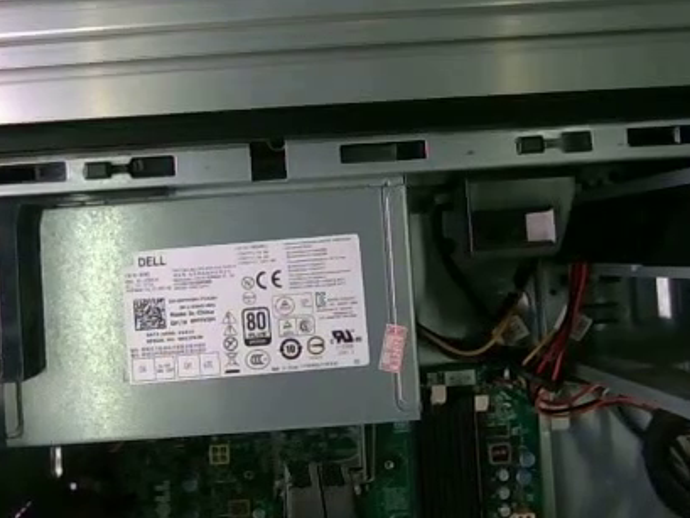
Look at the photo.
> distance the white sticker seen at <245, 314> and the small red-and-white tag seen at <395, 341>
4.9cm
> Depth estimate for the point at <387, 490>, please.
36.1cm
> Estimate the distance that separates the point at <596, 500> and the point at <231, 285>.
27.9cm
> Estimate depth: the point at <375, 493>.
36.0cm
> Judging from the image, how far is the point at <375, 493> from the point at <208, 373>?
18.1cm
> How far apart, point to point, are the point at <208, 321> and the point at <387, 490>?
19.1cm
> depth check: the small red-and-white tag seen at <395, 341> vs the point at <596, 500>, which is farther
the point at <596, 500>
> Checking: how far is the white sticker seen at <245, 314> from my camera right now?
21.4cm
